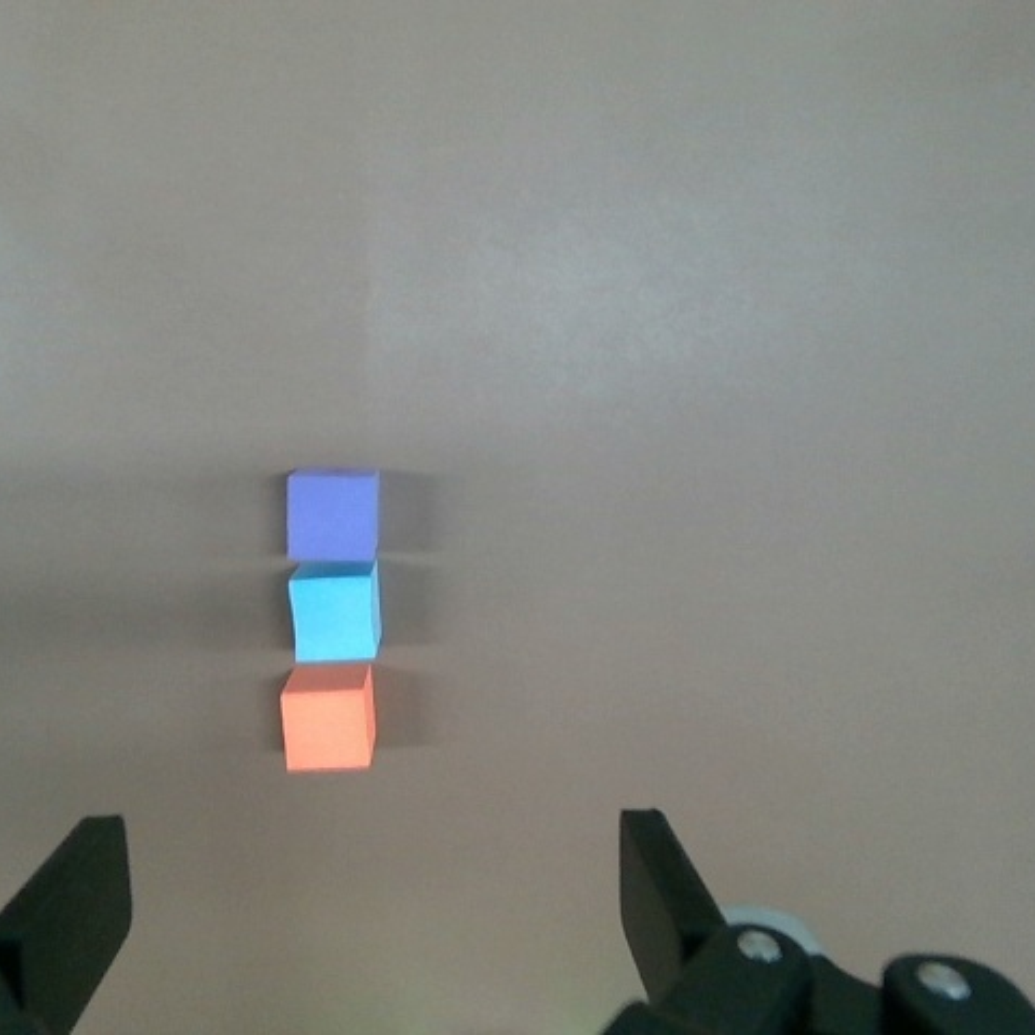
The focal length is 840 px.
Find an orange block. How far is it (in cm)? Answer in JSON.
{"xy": [326, 699], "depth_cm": 62.2}
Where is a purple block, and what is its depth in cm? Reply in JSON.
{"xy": [330, 505], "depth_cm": 59.1}
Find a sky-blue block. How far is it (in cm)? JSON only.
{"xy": [335, 598], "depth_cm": 60.2}
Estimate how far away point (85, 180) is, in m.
0.609
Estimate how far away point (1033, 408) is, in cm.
62.8
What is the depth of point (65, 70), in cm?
59.5
